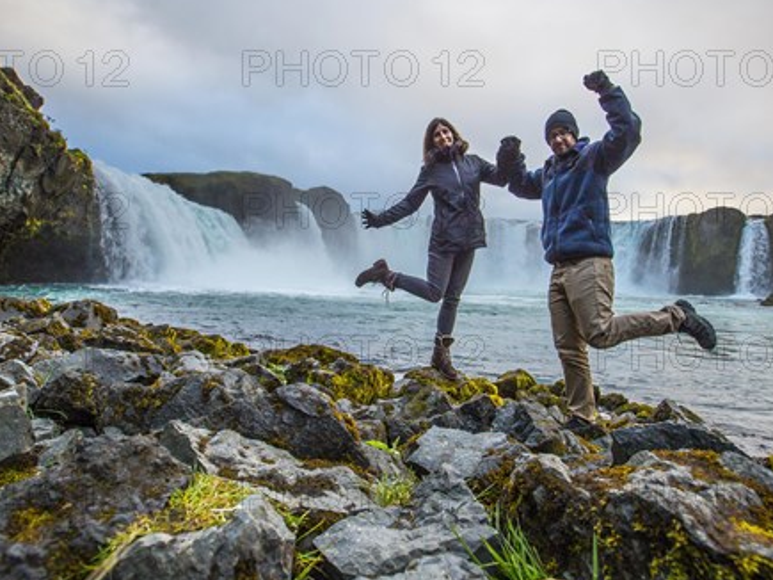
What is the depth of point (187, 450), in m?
2.201
